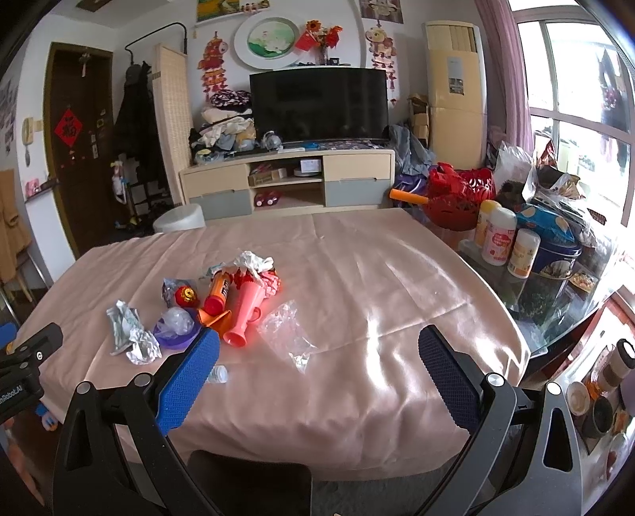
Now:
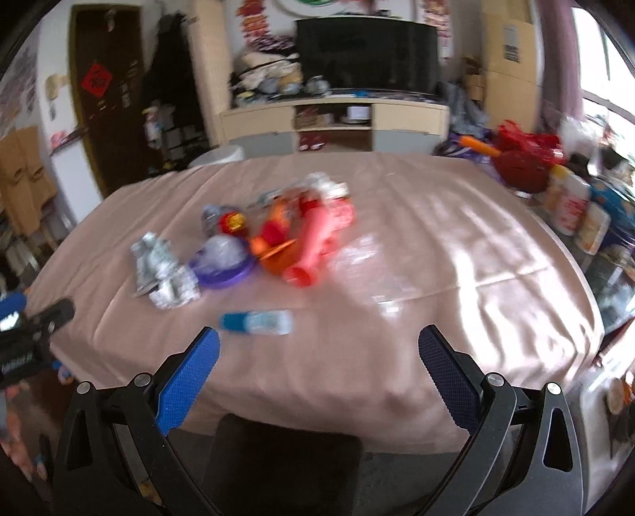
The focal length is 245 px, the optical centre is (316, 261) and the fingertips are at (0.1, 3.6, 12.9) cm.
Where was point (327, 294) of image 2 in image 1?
[256, 351]
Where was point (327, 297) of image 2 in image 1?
[256, 354]
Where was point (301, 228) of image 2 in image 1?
[238, 298]
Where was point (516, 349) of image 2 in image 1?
[416, 388]
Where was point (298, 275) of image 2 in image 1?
[233, 339]
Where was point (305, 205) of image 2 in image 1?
[240, 279]
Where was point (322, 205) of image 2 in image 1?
[252, 279]
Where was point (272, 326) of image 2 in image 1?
[215, 377]
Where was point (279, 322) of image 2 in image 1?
[219, 374]
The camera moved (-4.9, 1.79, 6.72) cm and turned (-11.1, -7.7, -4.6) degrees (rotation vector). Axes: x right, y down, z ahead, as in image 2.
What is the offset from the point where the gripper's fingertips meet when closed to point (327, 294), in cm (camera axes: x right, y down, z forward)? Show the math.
Same point in image 1: (256, 351)
Lens distortion: too large to triangulate
Estimated depth ~ 22.0 cm
Right of the camera = (x - centre x) * depth / focal length = (327 - 316) * 22.0 / 245 = 1.0 cm
Down from the camera = (y - centre y) * depth / focal length = (294 - 261) * 22.0 / 245 = 3.0 cm
Offset = (right, down, depth) - fingertips = (1.0, 3.0, 22.0) - (0.1, 3.6, 12.9) = (0.9, -0.6, 9.1) cm
If I closed now, would that point be between the fingertips? no
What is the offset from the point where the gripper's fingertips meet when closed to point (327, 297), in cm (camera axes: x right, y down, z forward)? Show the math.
Same point in image 1: (256, 354)
Lens distortion: too large to triangulate
Estimated depth ~ 21.6 cm
Right of the camera = (x - centre x) * depth / focal length = (327 - 316) * 21.6 / 245 = 1.0 cm
Down from the camera = (y - centre y) * depth / focal length = (297 - 261) * 21.6 / 245 = 3.2 cm
Offset = (right, down, depth) - fingertips = (1.0, 3.2, 21.6) - (0.1, 3.6, 12.9) = (0.9, -0.4, 8.7) cm
If I closed now, would that point be between the fingertips? no
